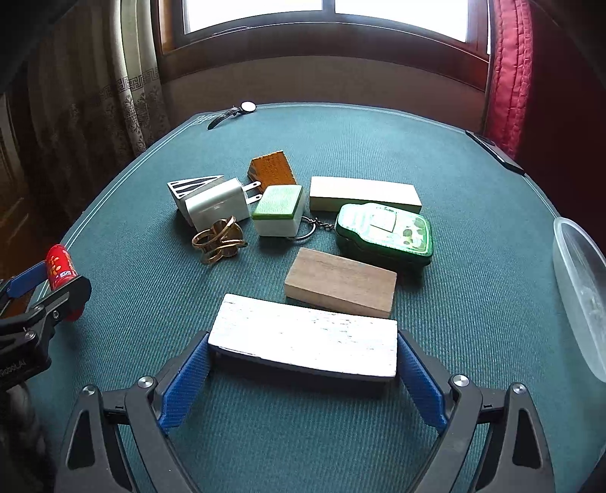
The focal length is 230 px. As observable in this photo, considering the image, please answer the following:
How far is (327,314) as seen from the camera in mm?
110

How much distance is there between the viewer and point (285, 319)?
109 millimetres

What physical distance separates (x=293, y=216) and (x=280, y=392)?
10.4 centimetres

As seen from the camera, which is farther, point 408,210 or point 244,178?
point 244,178

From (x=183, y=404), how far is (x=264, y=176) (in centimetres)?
17.4

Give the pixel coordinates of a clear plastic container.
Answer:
(580, 296)

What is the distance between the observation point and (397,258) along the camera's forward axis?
0.135 meters

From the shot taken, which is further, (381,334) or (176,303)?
(176,303)

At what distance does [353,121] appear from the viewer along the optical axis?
32.9 centimetres

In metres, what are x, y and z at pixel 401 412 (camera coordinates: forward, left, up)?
(0.094, -0.049, -0.073)

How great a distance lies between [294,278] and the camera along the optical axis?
12.7 cm

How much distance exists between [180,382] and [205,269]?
3.58 inches

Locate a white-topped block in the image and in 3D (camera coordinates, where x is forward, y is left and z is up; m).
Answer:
[303,337], at (0.103, 0.001, -0.032)

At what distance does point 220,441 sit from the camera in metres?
0.087

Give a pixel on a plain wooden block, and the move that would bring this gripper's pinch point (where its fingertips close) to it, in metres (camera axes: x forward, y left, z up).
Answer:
(340, 283), offset (-0.004, -0.018, 0.028)

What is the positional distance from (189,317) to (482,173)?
1.270 feet

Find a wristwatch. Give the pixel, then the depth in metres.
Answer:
(231, 112), 0.358 metres

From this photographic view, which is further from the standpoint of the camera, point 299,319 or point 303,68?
point 303,68

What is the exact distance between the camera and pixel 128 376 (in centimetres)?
10.2

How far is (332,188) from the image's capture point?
0.573ft

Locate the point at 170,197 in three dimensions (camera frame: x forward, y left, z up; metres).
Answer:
(0.210, 0.142, 0.074)
